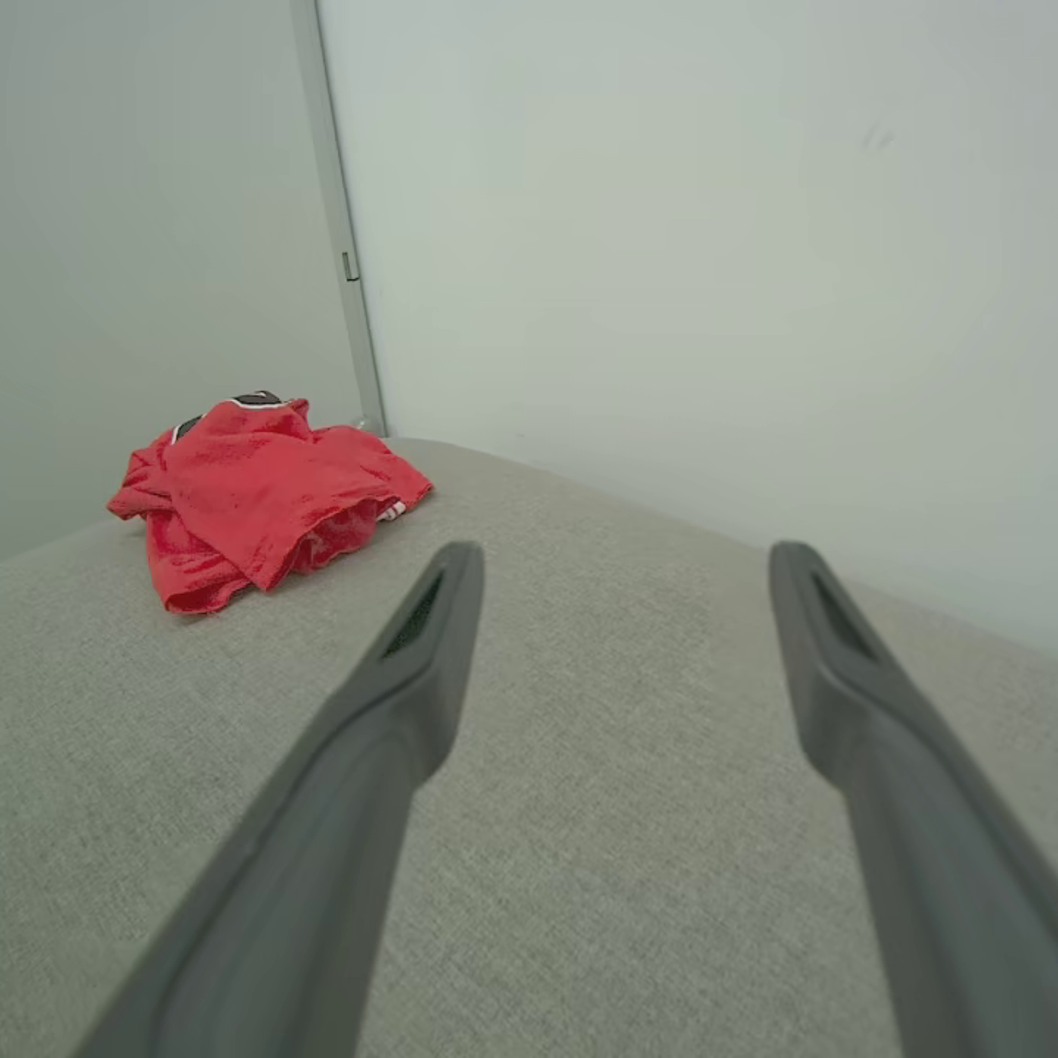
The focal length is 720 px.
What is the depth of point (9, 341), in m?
0.682
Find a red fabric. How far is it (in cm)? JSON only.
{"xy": [262, 494], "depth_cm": 42.9}
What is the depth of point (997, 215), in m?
0.477
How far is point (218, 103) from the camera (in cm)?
75.6
